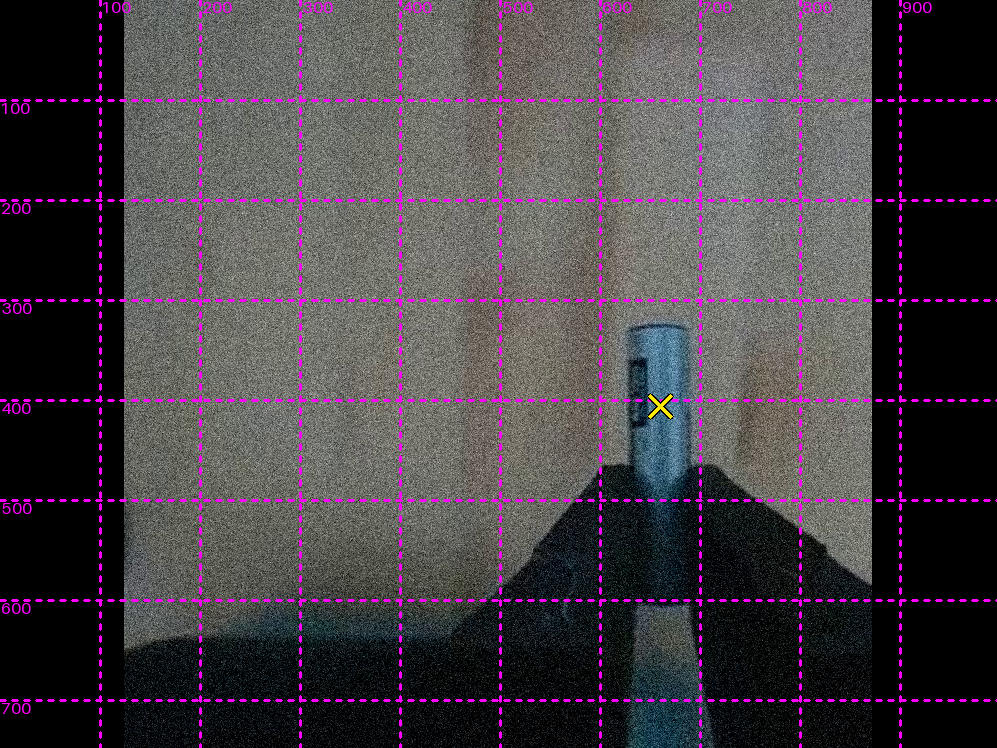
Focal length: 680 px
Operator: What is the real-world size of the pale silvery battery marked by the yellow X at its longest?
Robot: 42 millimeters
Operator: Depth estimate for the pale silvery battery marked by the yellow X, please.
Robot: 105 millimeters
